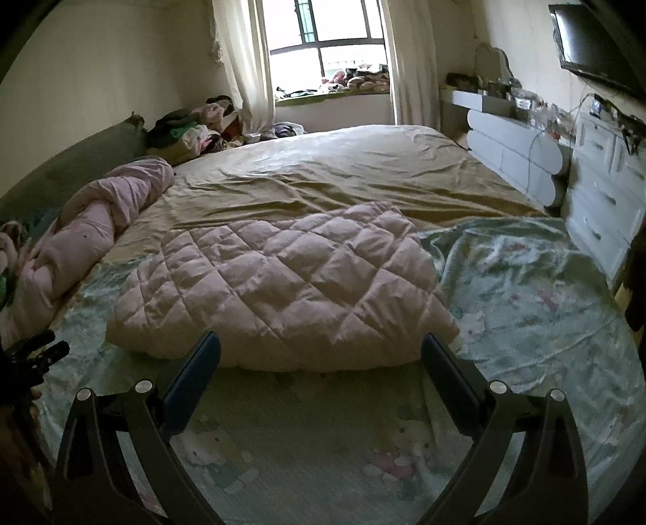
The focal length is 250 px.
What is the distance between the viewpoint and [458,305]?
0.33 meters

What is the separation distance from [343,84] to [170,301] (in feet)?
9.01

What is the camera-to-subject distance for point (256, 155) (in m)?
1.22

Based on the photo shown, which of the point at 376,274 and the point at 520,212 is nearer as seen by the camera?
the point at 376,274

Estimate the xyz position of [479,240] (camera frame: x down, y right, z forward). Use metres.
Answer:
(-0.051, 0.313, 0.416)

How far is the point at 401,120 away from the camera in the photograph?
6.841 feet

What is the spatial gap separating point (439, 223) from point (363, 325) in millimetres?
349

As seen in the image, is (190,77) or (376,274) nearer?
(376,274)

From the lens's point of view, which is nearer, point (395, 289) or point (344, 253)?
point (395, 289)

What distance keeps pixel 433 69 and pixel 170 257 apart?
2750 millimetres

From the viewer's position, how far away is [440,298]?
0.26 metres

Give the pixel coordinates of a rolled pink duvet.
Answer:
(81, 242)

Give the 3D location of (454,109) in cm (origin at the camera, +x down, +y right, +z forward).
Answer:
(-160.1, 135.9, 188.7)

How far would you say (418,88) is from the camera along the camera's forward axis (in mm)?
1859

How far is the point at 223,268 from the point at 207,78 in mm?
2832

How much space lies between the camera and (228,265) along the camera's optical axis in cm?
36.3

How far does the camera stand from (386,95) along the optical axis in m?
2.06

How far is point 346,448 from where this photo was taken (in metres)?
0.22
